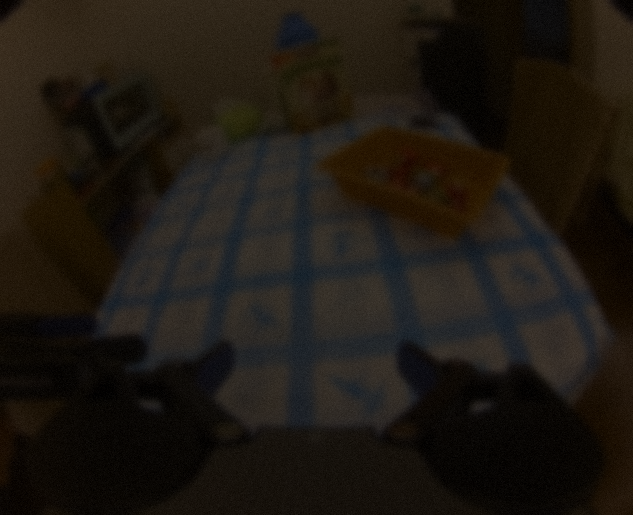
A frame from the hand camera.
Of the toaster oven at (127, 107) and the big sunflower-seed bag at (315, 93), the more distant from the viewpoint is the toaster oven.
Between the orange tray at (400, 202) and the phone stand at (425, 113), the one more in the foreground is the orange tray.
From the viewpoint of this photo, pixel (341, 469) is 0.05 m away.
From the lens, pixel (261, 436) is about 0.06 m away.
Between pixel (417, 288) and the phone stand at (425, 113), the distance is 0.52 m.
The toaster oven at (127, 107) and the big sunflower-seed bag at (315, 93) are 1.04 m apart.
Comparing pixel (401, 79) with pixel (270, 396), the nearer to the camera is pixel (270, 396).
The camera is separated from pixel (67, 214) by 0.75 m.
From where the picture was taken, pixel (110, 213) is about 1.26 m away.
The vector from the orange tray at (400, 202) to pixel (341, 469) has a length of 0.40 m.
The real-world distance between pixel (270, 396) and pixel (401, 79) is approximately 1.48 m.
